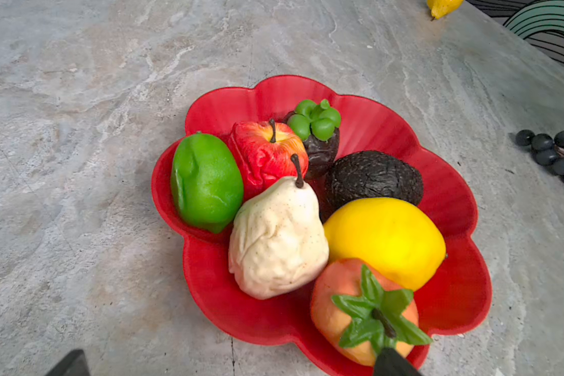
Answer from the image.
<question>If the red apple rolls and bumps the yellow lemon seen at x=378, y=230, does the yellow lemon get pushed right or left as the camera sees it?
A. right B. left</question>
<answer>A</answer>
<question>Facing the camera, which way do I nudge the red apple so it gets nearer the avocado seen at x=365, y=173, my right or left?
A. right B. left</question>
<answer>B</answer>
<question>If the yellow lemon were pushed sideways toward the image's nearest edge, would it go left or right?
A. right B. left</question>
<answer>A</answer>
<question>Sideways bump of the avocado with the gripper: leading edge is left or right, camera view?
A. right B. left</question>
<answer>A</answer>
<question>Suppose a haze effect is added that grows stronger toward the top of the picture; which of the red apple or the yellow lemon looks hazier?
A. the yellow lemon B. the red apple</question>
<answer>B</answer>
